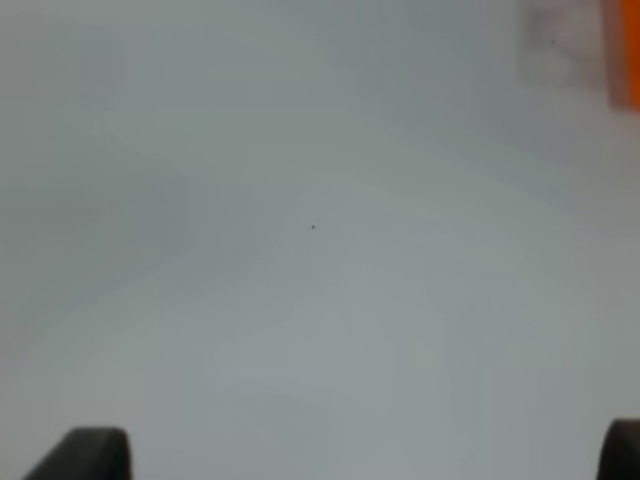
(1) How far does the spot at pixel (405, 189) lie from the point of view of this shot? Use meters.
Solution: 0.441 m, roughly.
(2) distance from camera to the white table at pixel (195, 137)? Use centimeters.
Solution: Its depth is about 44.5 cm.
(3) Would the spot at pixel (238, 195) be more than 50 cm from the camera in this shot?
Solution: No.
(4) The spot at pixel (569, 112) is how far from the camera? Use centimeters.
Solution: The depth is 47.0 cm.
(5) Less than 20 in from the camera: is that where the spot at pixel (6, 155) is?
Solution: Yes.
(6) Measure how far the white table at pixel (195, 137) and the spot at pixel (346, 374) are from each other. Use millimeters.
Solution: That's roughly 112 mm.
